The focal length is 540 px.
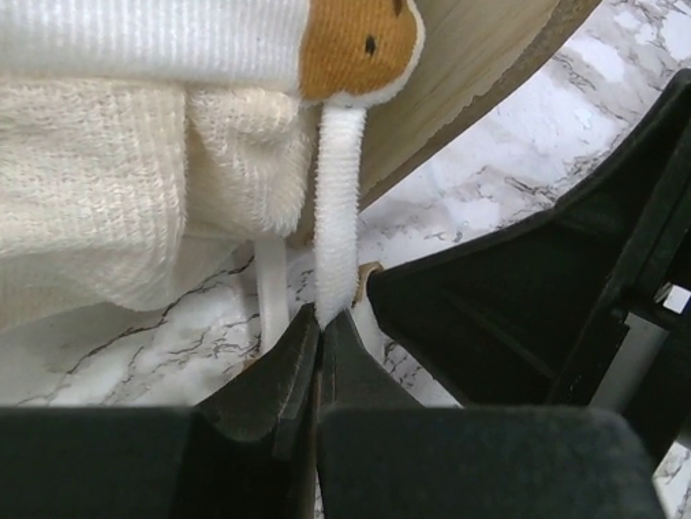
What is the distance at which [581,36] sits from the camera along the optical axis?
1.153 ft

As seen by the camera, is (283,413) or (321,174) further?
(321,174)

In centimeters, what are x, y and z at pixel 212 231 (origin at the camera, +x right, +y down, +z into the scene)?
(-2.6, -0.5, 10.4)

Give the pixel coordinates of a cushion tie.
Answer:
(335, 189)

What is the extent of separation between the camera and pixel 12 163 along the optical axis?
0.241 feet

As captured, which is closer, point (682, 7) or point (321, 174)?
point (321, 174)

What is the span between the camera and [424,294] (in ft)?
0.561

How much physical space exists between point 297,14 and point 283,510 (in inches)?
2.73

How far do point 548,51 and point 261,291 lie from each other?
147 millimetres

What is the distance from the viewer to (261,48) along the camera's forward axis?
8.1 centimetres

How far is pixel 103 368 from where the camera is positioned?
195 millimetres

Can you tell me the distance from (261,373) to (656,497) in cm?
7.2

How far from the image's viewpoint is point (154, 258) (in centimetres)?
8.7

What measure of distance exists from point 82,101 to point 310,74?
3.5 cm

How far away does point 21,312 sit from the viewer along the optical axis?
0.377 ft

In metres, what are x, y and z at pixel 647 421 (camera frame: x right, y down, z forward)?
(0.063, 0.033, 0.110)

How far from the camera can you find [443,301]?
6.52 inches

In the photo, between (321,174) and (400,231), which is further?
(400,231)
